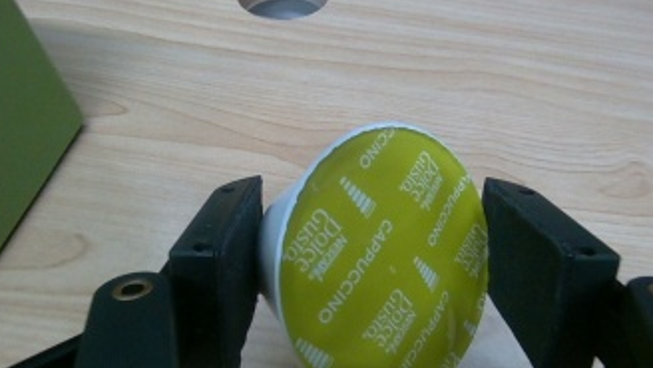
### What depth would a depth sensor at the camera report for the white coffee capsule seen at <379, 261>? (in cm) Roughly is fine. Not visible? Then just say "n/a".
8 centimeters

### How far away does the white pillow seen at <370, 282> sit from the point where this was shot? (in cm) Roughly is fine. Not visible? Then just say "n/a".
n/a

